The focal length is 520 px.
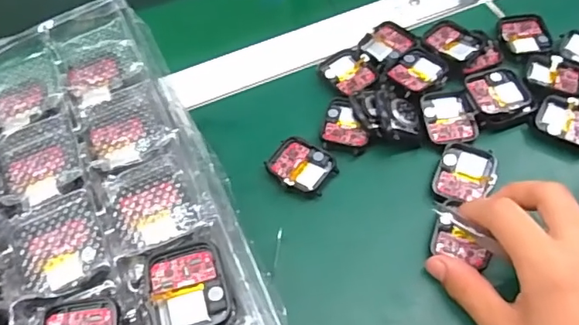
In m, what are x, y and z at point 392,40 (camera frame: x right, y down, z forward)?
(0.085, -0.101, 0.429)

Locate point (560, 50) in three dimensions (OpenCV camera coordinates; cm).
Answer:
(21.5, -8.9, 41.4)

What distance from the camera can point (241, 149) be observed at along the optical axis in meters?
0.380

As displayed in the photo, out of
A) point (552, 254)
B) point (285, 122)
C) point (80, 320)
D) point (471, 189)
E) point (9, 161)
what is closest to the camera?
point (80, 320)

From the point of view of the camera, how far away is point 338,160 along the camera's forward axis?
0.373 metres

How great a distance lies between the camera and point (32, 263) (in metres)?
0.265

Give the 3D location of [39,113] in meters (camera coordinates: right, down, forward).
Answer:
(-0.152, -0.030, 0.316)

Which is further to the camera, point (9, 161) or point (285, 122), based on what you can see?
point (285, 122)

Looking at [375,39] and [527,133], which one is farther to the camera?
[375,39]

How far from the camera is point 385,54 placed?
42.1 cm

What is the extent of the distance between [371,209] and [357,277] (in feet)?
0.164

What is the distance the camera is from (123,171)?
0.939 ft

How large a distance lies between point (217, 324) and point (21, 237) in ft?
0.378

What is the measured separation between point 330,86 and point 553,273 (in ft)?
0.685

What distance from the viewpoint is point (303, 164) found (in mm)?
371

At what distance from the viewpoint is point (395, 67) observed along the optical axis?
1.313 ft

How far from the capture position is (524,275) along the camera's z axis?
0.896ft

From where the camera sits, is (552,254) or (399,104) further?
(399,104)

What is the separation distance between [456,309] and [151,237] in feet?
0.611

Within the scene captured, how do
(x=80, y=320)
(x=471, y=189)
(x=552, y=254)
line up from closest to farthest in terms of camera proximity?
(x=80, y=320) < (x=552, y=254) < (x=471, y=189)

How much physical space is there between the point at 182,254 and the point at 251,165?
126mm

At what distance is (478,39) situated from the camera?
41.1cm

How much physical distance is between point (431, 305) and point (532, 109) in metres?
0.167
